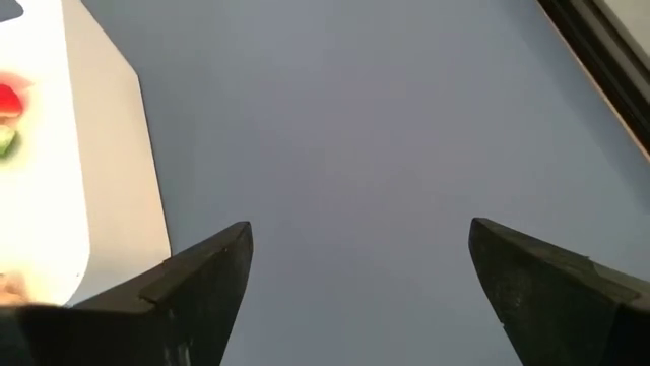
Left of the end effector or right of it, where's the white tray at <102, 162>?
Left, I think.
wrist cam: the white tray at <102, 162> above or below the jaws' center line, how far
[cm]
Estimate: 1.0 centimetres up.
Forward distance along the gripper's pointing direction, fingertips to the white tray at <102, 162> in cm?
5.3 centimetres more.
